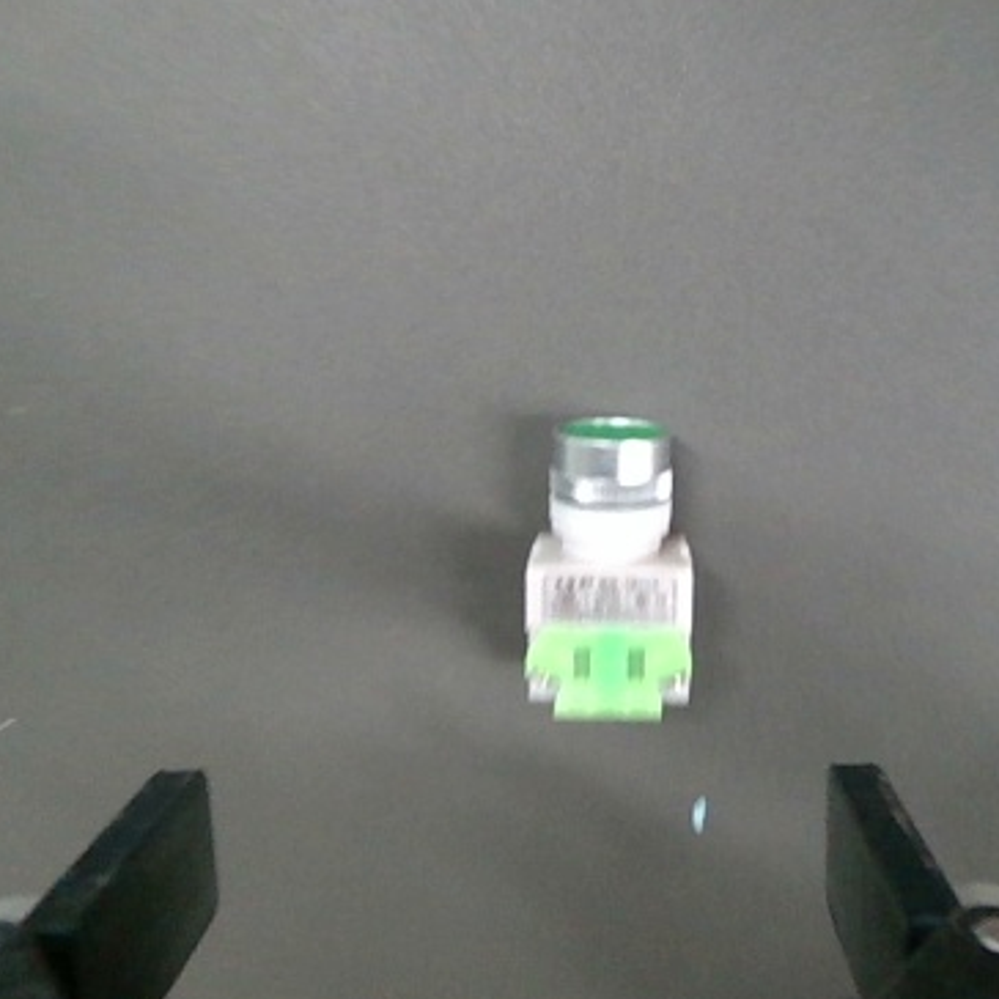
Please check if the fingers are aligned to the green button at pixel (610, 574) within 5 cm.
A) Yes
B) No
A
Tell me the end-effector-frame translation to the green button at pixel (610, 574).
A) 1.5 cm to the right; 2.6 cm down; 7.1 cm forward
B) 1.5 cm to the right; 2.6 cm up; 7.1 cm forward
B
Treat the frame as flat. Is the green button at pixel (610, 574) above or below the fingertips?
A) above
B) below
A
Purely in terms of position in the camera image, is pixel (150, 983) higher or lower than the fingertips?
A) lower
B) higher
A
